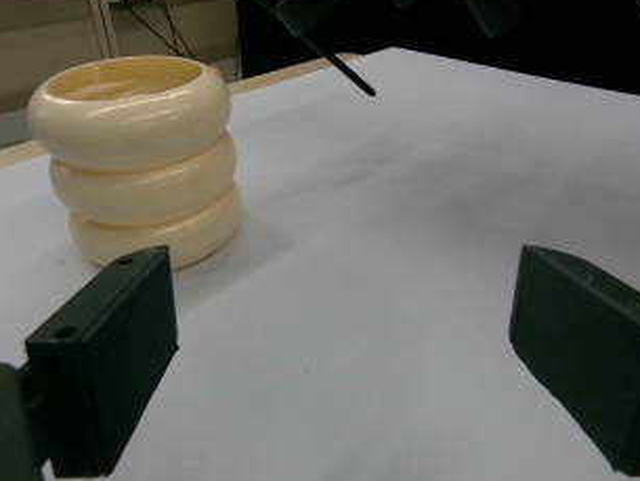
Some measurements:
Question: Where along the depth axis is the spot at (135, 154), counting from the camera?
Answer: around 21.2 cm

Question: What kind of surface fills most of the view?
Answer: Most of the view is a flat, plain white or pale grey tabletop.

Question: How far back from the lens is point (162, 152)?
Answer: around 21.7 cm

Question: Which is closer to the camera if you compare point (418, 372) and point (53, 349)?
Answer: point (53, 349)

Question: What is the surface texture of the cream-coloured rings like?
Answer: The rings look smooth and slightly glossy, with no printed pattern.

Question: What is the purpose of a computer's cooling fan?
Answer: A cooling fan moves air through the computer to carry heat away from its parts.

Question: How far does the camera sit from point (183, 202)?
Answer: around 23.5 cm

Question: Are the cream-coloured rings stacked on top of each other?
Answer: Yes, the cream-coloured rings are piled one on top of another.

